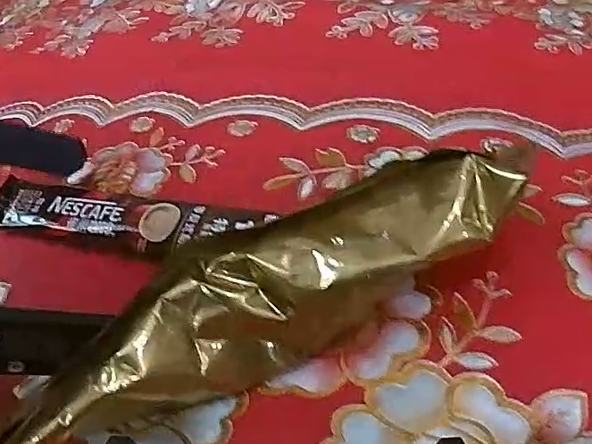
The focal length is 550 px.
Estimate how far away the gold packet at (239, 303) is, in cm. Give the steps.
Real size ≈ 4.2 cm
Edges: (213, 237), (269, 379)
Size in the image = √((269 - 213)² + (379 - 237)²) = 153 px
Depth = focal length × real size / size in the image = 550 × 4.2 / 153 = 15.1 cm
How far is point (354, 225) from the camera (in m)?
0.142
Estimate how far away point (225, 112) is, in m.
0.228
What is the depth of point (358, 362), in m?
0.152
